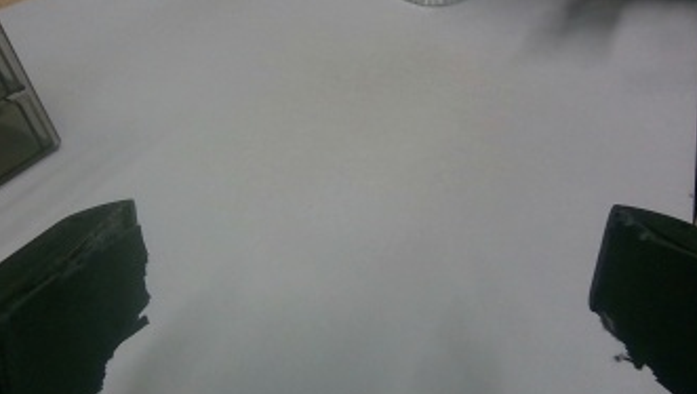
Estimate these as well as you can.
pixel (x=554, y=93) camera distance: 28.7 cm
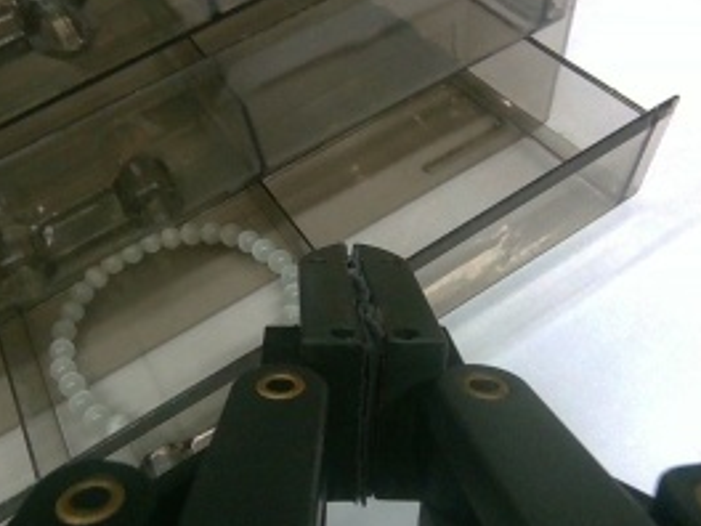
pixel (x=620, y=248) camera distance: 14.3 cm
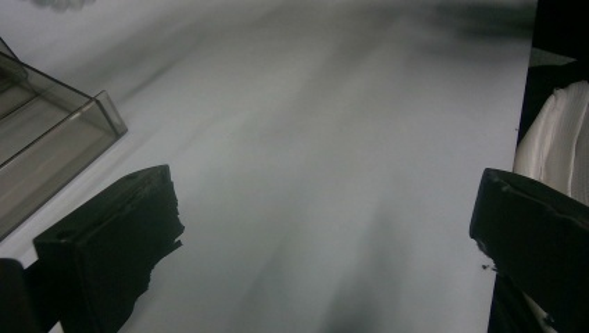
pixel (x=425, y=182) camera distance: 16.5 cm
